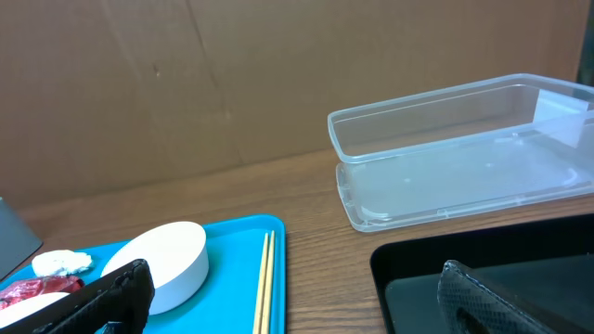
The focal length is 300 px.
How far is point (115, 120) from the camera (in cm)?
60.9
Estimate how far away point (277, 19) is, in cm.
52.6
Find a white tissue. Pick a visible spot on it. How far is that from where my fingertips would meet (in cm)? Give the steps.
Where the fingertips would meet: at (293, 276), depth ≈ 9.5 cm
White tissue: at (65, 263), depth ≈ 41.7 cm
Ahead = object depth − fingertip depth = 41.7 − 9.5 = 32.2 cm
Right of the fingertips ≈ -32.0 cm
Down from the fingertips ≈ 10.1 cm
Straight-line distance = √(ahead² + right² + down²) = √(32.2² + (-32.0)² + 10.1²) = 46.5 cm
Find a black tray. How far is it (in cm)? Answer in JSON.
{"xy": [553, 242], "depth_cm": 28.2}
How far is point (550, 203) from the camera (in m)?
0.354
